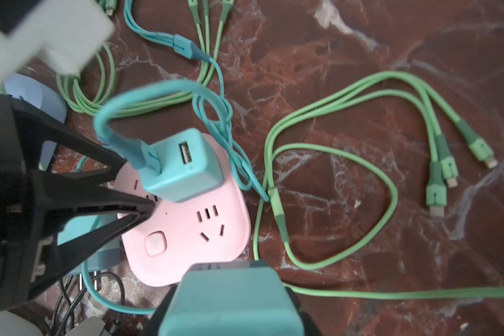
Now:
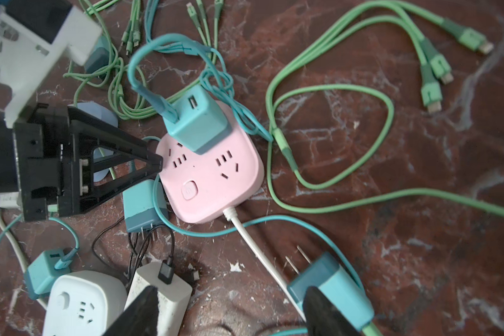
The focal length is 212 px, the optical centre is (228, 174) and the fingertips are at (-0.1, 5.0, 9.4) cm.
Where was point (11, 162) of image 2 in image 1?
out of view
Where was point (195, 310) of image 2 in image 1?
out of view
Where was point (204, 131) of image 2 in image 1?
[191, 187]
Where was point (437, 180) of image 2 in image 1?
[423, 285]
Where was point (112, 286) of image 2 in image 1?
out of view
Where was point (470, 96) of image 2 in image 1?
[467, 206]
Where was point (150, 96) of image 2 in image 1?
[126, 143]
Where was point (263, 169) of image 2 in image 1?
[250, 231]
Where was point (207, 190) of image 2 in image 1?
[179, 249]
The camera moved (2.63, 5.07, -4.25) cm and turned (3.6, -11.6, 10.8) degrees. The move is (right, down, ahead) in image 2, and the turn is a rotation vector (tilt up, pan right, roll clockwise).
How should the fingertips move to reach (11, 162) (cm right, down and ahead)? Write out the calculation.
Same point in image 1: out of view, so can't triangulate
Depth ≈ 14.7 cm
Right of the camera = (x - centre x) · depth / focal length = (11 - 228) · 14.7 / 212 = -15.0 cm
Down from the camera = (y - centre y) · depth / focal length = (162 - 174) · 14.7 / 212 = -0.8 cm
From the fingertips = (right, down, depth) - fingertips = (-15.0, -0.8, 14.7) - (-0.1, 5.0, 9.4) = (-14.9, -5.8, 5.3) cm
If I closed now, would that point be between the fingertips? no
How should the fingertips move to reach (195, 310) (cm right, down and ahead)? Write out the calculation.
Same point in image 1: out of view, so can't triangulate
Depth ≈ 21.5 cm
Right of the camera ≈ -3.3 cm
Down from the camera ≈ 12.9 cm
From the fingertips = (right, down, depth) - fingertips = (-3.3, 12.9, 21.5) - (-0.1, 5.0, 9.4) = (-3.2, 7.9, 12.1) cm
If I closed now, would that point be between the fingertips? no
